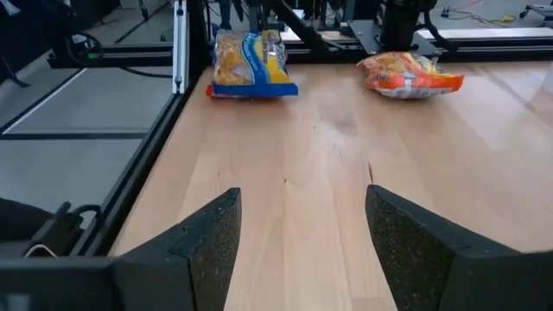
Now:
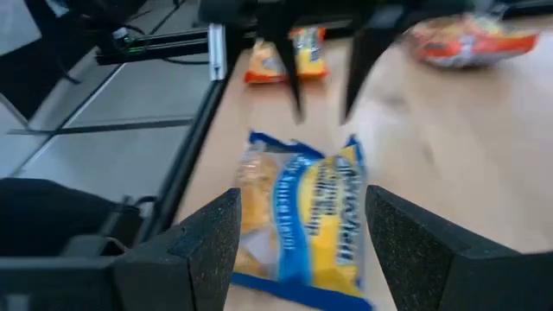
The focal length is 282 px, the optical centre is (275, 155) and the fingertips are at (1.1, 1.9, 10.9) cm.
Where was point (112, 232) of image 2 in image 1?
[45, 240]
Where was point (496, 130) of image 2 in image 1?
[430, 156]
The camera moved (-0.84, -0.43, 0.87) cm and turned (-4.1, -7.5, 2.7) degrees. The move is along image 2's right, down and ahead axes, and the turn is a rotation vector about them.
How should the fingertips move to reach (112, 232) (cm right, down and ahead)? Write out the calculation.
In image 1: (45, 240)
Lens distortion: small, but the parallax is too slight for a reliable depth
Depth by eye ≈ 19.5 cm
Right of the camera = (x − centre x) × depth / focal length = (112 − 275) × 19.5 / 282 = -11.3 cm
Down from the camera = (y − centre y) × depth / focal length = (232 − 155) × 19.5 / 282 = 5.3 cm
From the fingertips = (right, down, depth) − fingertips = (-11.3, 5.3, 19.5) − (1.1, 1.9, 10.9) = (-12.4, 3.4, 8.6) cm
Between the fingers? no
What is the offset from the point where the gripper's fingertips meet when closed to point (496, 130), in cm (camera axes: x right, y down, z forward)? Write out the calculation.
In image 1: (430, 156)
Lens distortion: small, but the parallax is too slight for a reliable depth
Depth by eye ≈ 27.1 cm
Right of the camera ≈ 21.5 cm
Down from the camera ≈ -2.5 cm
From the fingertips = (right, down, depth) − fingertips = (21.5, -2.5, 27.1) − (1.1, 1.9, 10.9) = (20.4, -4.4, 16.2) cm
Between the fingers? no
